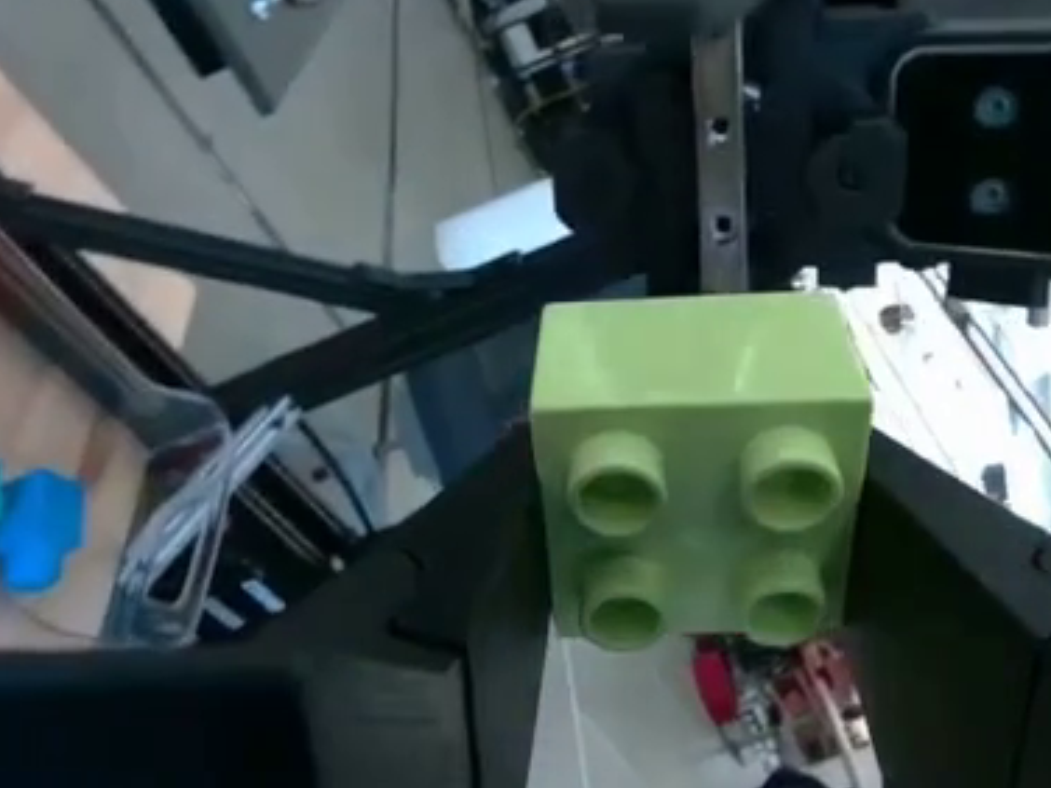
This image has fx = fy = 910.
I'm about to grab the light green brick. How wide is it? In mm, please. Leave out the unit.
31
